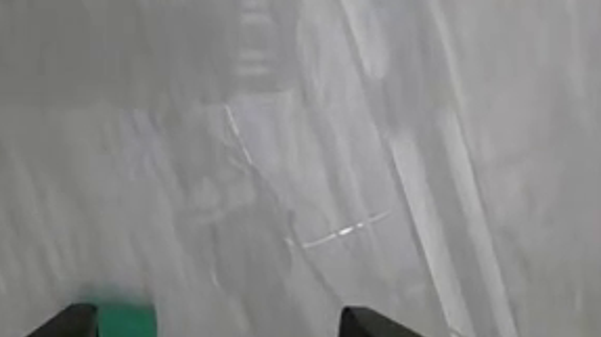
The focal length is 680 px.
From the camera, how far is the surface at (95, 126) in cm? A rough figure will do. I'd estimate 19 centimeters.
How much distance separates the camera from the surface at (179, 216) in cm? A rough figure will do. 20 centimeters or so.
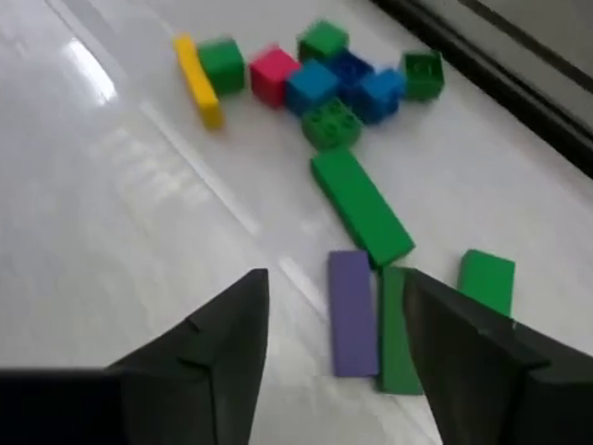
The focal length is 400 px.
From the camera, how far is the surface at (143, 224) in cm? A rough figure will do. I'd estimate 28 centimeters.
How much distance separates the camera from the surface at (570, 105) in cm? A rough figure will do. 31 centimeters or so.
